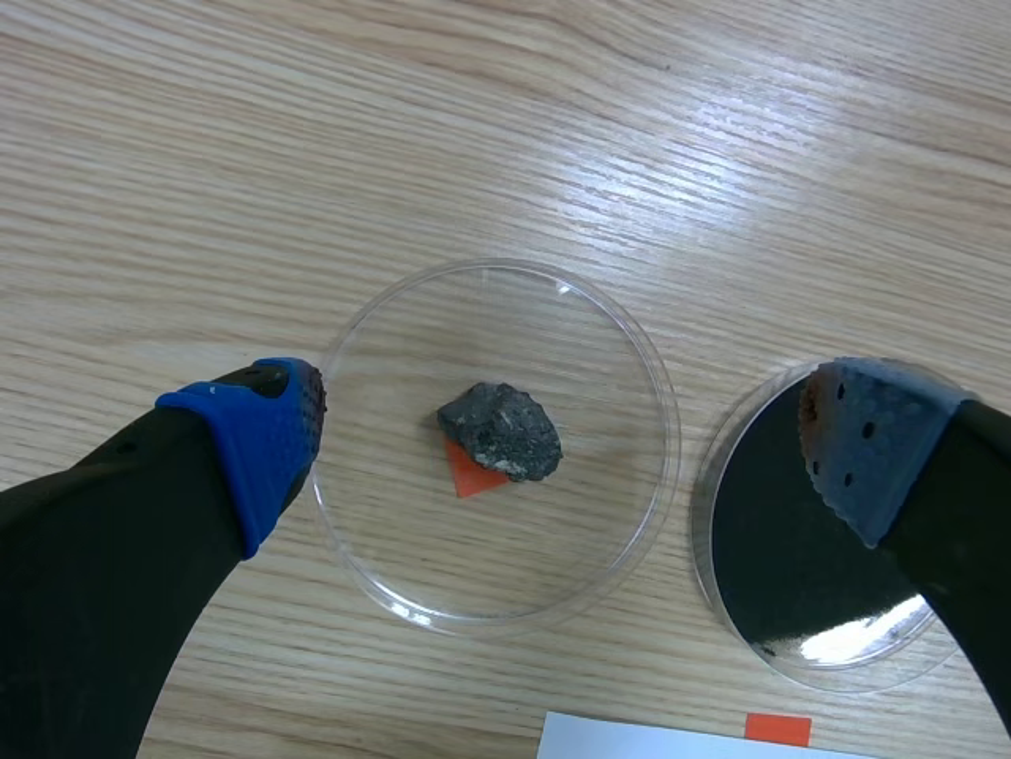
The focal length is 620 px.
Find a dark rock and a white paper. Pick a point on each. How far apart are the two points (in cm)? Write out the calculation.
Dark rock: at (499, 426), depth ≈ 15.3 cm
White paper: at (571, 736), depth ≈ 16.9 cm
Difference in the image plane ≈ 8.8 cm
Depth difference = 16.9 − 15.3 = 1.6 cm
Straight-line distance = √(difference in the image plane² + depth difference²) = √(8.8² + 1.6²) = 8.9 cm
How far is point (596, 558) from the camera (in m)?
0.169
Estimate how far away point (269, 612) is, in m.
0.158
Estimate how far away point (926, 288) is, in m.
0.181
